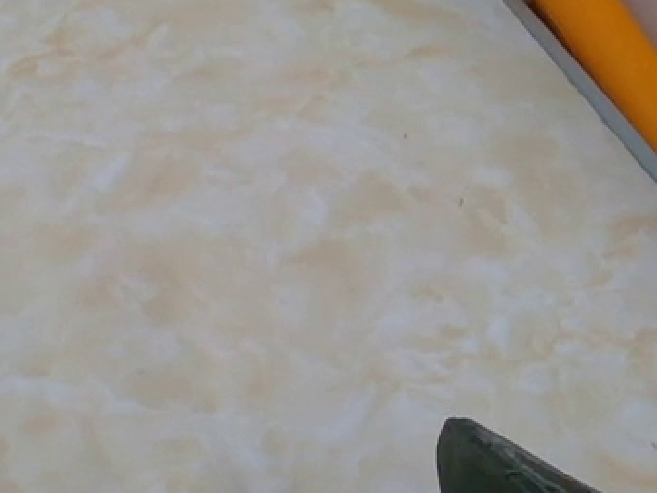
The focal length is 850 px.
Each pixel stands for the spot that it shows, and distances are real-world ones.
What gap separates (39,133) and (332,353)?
0.158m

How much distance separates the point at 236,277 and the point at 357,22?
17.5 centimetres

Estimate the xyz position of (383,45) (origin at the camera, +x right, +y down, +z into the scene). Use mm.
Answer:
(24, -94, 416)

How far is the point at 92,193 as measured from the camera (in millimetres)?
326

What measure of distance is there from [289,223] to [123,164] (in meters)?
0.073

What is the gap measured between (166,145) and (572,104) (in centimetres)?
18.3

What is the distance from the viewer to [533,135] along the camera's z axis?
0.383m

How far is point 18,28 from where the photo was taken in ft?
1.292

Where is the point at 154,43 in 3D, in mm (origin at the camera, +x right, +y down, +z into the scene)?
(-82, -94, 396)

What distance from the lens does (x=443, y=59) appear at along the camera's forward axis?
413 millimetres

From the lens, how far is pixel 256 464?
256mm

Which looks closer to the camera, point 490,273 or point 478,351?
point 478,351

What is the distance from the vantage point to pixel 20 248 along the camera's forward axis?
30.3 cm

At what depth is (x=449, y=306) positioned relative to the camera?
0.310 meters

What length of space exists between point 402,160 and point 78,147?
13.4 centimetres

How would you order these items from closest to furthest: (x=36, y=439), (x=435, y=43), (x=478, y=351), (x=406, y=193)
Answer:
1. (x=36, y=439)
2. (x=478, y=351)
3. (x=406, y=193)
4. (x=435, y=43)

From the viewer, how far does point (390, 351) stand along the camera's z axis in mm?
293

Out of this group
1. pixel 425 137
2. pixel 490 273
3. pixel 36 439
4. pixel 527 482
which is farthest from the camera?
pixel 425 137

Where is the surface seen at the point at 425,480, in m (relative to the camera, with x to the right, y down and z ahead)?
(0.030, 0.072, 0.261)

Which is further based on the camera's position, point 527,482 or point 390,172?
point 390,172

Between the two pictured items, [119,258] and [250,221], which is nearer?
[119,258]

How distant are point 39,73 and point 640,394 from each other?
0.909ft

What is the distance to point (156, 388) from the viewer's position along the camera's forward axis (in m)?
0.270
